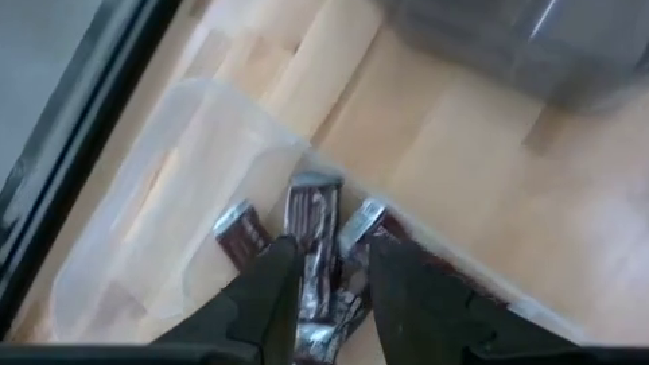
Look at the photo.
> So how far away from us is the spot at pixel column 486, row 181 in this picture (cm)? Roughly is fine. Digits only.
22
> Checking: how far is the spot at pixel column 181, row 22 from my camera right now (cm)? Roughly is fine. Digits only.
28
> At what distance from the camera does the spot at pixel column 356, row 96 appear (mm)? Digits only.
242
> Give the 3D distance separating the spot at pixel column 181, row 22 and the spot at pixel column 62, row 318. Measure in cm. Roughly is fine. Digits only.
22
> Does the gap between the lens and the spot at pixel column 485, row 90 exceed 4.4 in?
Yes
